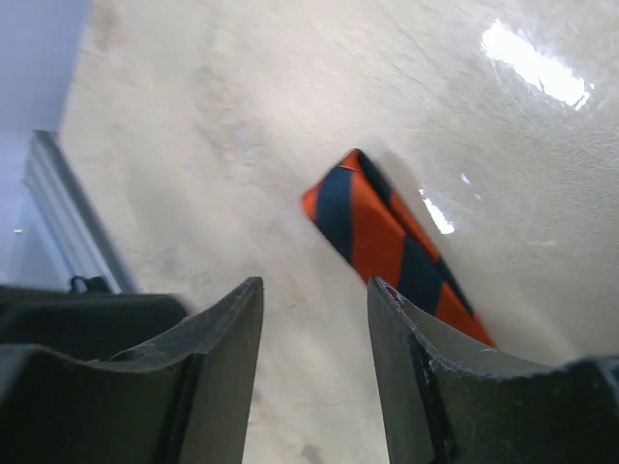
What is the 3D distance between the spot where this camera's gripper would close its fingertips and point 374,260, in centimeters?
3.5

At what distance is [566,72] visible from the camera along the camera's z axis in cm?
13.4

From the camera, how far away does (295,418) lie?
0.779 feet

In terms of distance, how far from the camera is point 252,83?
224mm

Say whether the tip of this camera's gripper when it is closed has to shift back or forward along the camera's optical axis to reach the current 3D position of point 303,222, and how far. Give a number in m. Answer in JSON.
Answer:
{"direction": "forward", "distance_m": 0.065}

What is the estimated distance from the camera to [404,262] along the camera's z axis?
16.6cm

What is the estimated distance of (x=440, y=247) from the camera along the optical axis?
17.0 centimetres

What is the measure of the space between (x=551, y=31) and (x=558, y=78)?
1.7 centimetres

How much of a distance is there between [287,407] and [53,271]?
13.92 inches

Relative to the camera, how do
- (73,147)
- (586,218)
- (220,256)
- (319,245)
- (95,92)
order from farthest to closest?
1. (73,147)
2. (95,92)
3. (220,256)
4. (319,245)
5. (586,218)

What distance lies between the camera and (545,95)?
0.456 feet

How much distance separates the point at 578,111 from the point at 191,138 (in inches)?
8.87

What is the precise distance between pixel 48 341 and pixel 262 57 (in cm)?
17.8

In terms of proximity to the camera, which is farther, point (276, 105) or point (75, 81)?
point (75, 81)

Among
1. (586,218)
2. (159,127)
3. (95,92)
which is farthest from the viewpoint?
(95,92)

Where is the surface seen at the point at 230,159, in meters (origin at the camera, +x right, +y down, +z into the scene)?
(-0.055, -0.050, 0.243)

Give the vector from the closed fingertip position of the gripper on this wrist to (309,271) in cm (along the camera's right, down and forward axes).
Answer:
(-0.3, 0.1, 6.6)

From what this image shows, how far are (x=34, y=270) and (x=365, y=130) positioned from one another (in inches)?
19.13

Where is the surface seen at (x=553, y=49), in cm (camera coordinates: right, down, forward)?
(8.5, -6.8, 13.6)

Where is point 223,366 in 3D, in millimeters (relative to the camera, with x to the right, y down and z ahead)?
(-22, 30, 90)

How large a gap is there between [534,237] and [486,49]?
76mm

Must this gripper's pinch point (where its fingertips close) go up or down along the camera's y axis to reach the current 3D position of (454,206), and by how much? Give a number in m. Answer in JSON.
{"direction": "up", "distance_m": 0.032}

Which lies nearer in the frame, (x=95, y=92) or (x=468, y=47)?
(x=468, y=47)

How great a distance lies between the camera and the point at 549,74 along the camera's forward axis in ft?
0.450

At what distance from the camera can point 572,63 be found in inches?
5.23

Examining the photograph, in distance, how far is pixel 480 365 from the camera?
6.9cm

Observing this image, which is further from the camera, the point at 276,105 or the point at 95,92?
the point at 95,92
